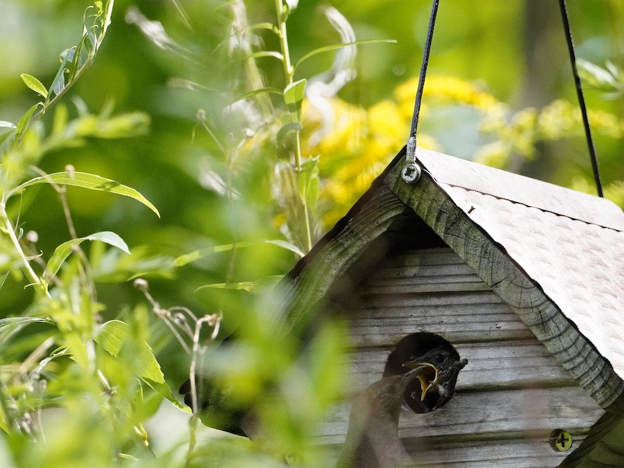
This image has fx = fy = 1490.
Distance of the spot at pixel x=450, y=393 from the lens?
about 23.7 in

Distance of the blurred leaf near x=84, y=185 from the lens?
about 19.9 in

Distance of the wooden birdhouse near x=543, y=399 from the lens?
about 22.9 in

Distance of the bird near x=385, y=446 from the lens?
about 22.8 in

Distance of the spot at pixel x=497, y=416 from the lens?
about 23.4 in

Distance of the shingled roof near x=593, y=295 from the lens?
about 23.2 in

